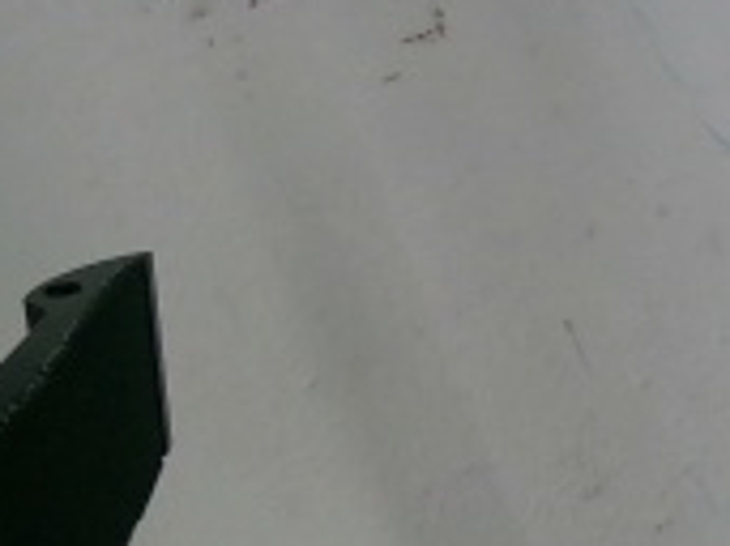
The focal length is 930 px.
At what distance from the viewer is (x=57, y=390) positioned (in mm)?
78

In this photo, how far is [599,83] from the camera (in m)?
0.264

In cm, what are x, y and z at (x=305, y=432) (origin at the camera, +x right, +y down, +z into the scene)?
(-1.5, 4.2, 24.5)

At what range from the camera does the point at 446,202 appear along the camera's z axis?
0.257 m

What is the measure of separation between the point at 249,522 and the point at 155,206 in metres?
0.087

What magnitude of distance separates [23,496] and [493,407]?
0.188 metres

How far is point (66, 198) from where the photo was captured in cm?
25.2

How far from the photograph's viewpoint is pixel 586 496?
246mm

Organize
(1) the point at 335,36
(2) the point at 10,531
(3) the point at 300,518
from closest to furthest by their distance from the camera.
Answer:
(2) the point at 10,531 < (3) the point at 300,518 < (1) the point at 335,36

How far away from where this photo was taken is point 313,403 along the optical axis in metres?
0.247

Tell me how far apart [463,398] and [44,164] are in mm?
129

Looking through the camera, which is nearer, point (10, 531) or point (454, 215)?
point (10, 531)

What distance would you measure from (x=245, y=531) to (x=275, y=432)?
0.085 ft

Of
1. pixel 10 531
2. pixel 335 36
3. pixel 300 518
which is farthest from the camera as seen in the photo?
pixel 335 36

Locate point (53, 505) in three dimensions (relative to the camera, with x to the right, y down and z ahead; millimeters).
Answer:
(-25, 19, 76)

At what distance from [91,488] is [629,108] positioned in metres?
0.217

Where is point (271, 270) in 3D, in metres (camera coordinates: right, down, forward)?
(-0.025, -0.001, 0.252)

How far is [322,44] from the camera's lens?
0.860 feet

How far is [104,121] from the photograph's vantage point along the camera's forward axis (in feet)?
0.839

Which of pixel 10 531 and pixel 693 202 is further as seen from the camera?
pixel 693 202

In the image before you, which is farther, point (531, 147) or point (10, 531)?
point (531, 147)

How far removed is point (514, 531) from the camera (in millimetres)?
244

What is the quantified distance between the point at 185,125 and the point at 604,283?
123 mm
